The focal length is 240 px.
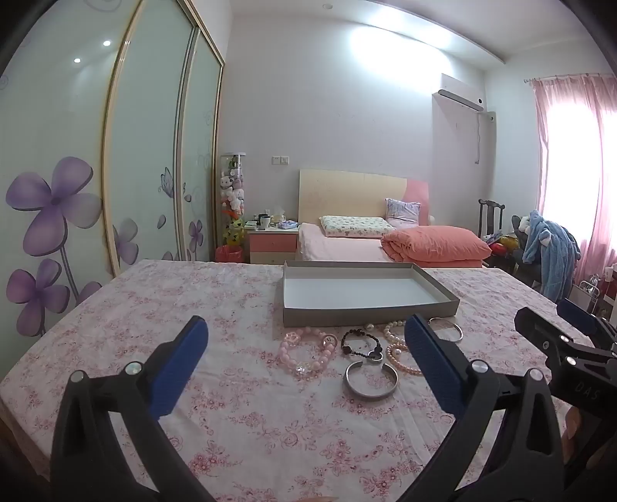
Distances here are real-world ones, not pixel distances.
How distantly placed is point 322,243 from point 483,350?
1.615 metres

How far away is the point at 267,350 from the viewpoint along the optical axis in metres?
0.302

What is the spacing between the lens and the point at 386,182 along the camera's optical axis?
2.395m

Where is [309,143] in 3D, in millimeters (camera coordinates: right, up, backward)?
(23, 1124, -2277)

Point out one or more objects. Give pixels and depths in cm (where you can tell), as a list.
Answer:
- pink bead bracelet (284, 350)
- shallow grey box tray (370, 309): 35.3 cm
- silver cuff (370, 393): 23.2 cm
- bed (347, 247): 180.0 cm

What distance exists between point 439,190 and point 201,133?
2692mm

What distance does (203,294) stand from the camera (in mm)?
431

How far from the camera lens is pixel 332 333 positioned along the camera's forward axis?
34.7 cm

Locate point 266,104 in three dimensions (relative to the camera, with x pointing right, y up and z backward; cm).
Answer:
(-43.2, 153.5, -210.6)

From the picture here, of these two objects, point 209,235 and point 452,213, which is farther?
point 452,213

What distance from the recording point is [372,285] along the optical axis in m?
0.510

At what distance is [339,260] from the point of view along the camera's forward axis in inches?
60.93

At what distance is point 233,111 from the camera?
208.9cm

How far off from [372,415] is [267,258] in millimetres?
2064

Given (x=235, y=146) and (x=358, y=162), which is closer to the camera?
(x=235, y=146)

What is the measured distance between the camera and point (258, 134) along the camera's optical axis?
7.206 ft

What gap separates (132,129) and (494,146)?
3.893 meters

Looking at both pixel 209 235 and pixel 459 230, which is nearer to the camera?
pixel 459 230
